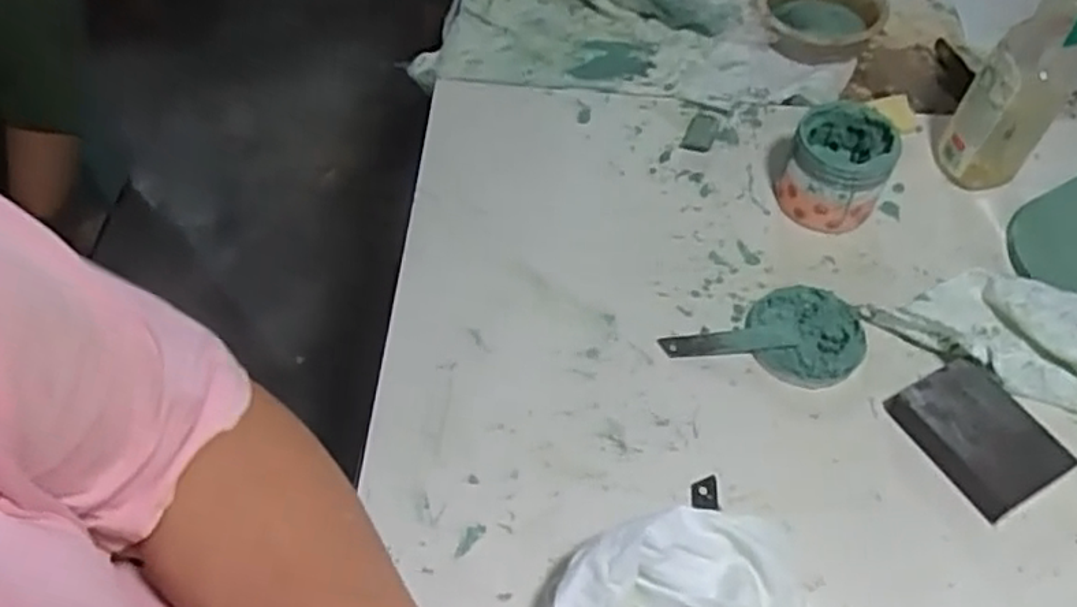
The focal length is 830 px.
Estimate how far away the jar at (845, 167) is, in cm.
68.0
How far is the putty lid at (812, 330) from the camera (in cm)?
61.9
